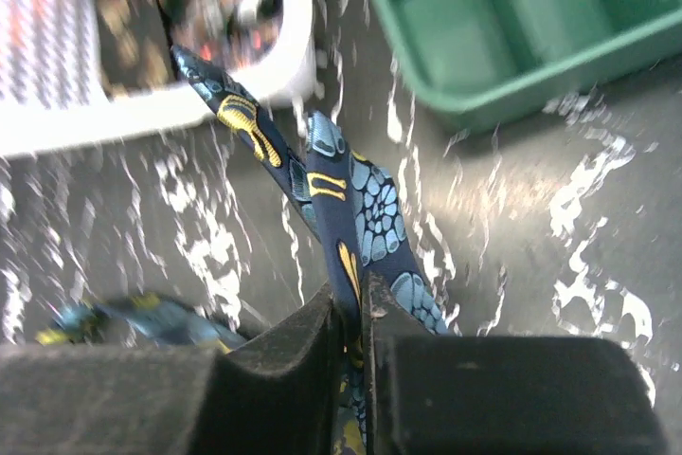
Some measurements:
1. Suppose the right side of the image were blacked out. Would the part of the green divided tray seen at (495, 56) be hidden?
yes
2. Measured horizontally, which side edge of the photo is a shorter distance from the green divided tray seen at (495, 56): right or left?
right
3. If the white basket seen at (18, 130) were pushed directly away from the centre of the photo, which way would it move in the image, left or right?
left
